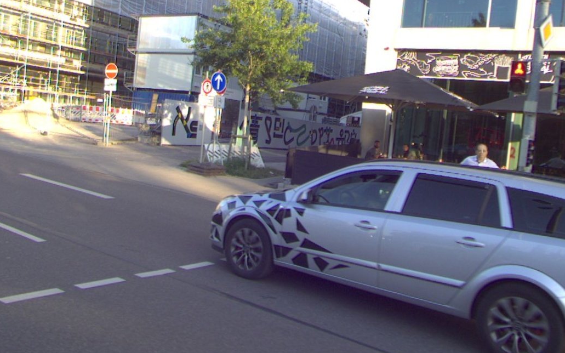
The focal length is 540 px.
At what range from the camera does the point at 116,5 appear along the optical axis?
4874cm

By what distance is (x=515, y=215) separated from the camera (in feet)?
14.8

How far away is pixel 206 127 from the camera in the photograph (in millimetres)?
27308

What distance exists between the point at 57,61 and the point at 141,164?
34321 millimetres

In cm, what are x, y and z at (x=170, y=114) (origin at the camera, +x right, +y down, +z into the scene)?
(-519, -273, 2457)

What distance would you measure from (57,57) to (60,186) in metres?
39.9

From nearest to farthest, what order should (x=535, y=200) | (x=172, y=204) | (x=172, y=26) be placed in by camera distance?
(x=535, y=200) → (x=172, y=204) → (x=172, y=26)

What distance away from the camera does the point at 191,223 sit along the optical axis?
8.78 m

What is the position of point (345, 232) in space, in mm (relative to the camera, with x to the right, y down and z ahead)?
(585, 497, 5190)

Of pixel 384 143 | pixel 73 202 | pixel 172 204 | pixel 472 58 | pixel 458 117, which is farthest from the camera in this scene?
pixel 458 117

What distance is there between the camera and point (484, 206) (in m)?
4.64

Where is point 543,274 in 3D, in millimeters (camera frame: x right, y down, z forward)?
(2002, 720, 4329)

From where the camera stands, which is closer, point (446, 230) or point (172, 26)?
point (446, 230)

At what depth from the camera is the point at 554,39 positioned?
366 inches

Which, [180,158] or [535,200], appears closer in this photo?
[535,200]

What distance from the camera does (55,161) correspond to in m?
15.7

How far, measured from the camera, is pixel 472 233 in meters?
4.61

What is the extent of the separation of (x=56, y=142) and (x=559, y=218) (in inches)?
813

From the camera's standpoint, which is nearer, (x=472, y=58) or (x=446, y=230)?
(x=446, y=230)

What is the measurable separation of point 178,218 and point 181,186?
4.59 meters

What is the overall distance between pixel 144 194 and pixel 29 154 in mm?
7527

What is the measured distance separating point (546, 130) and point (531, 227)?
64.2 feet

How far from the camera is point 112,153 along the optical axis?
19.7 meters
